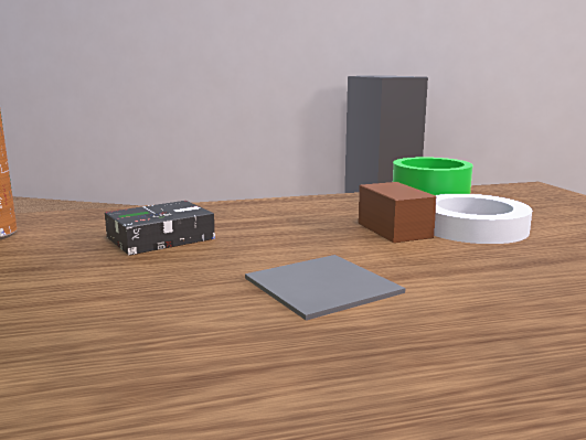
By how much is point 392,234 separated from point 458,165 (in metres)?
0.217

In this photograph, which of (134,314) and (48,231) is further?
(48,231)

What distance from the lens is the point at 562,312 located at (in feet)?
1.253

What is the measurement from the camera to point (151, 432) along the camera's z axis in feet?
0.836

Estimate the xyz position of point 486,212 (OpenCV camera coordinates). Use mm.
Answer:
(212, -8, 607)

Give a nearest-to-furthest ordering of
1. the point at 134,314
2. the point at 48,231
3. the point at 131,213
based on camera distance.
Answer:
the point at 134,314
the point at 131,213
the point at 48,231

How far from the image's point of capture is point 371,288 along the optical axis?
412 mm

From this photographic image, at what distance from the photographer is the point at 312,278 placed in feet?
1.413

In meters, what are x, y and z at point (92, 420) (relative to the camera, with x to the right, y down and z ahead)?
(-0.097, 0.097, 0.263)

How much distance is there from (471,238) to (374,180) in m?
2.327

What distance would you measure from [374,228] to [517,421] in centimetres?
31.0

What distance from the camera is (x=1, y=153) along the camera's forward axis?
52.5cm

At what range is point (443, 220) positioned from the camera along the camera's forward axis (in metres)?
0.541

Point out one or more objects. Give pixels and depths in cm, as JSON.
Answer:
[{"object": "box", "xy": [159, 226], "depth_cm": 50.4}, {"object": "tile", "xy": [322, 286], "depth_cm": 41.6}]

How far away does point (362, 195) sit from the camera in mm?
579

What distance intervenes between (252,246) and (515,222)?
25.2cm

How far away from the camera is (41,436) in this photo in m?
0.252
